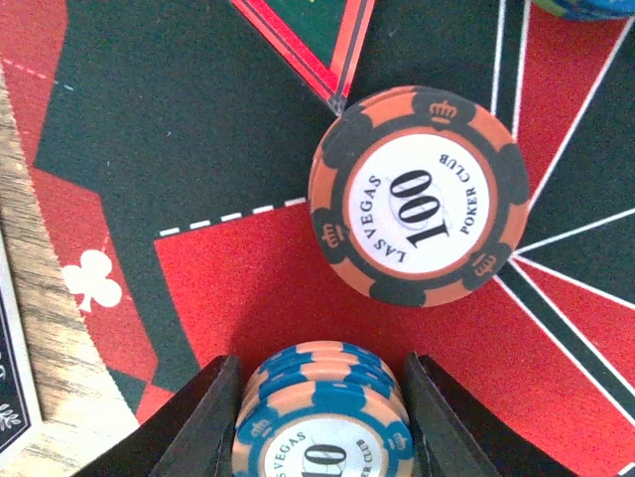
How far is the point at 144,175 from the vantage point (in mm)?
89

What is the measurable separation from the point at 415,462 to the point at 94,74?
0.362 ft

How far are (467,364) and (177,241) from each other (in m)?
0.077

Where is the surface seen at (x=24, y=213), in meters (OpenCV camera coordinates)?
(-0.071, -0.006, 0.093)

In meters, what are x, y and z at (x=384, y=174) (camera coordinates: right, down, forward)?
(0.012, -0.012, 0.070)

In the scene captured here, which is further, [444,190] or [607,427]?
[607,427]

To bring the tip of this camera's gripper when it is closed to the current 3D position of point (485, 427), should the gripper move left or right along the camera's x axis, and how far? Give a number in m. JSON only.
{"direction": "right", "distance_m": 0.024}

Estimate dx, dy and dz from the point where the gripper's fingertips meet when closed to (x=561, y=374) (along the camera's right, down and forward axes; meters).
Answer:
(0.060, -0.001, 0.000)

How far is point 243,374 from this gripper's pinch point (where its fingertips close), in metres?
0.020

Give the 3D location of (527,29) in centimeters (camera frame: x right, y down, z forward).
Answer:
(4.4, -4.3, 7.9)

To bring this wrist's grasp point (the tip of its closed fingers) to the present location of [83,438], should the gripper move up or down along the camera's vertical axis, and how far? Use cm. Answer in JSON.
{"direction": "down", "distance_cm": 2.2}

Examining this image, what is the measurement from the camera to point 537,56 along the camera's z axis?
8.0cm

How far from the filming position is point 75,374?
4.05 inches

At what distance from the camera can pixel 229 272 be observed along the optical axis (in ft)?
0.304

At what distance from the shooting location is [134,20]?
8.2 centimetres

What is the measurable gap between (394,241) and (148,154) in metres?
0.058

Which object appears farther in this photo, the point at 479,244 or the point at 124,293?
the point at 124,293

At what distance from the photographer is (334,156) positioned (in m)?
0.070

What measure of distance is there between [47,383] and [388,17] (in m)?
0.124

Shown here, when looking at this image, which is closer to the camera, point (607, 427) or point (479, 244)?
point (479, 244)

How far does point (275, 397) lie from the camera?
0.251 ft

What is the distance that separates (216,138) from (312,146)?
2.1cm

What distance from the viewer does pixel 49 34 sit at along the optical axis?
0.273 ft

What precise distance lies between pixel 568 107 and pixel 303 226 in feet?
0.206

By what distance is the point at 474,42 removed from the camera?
8.0cm
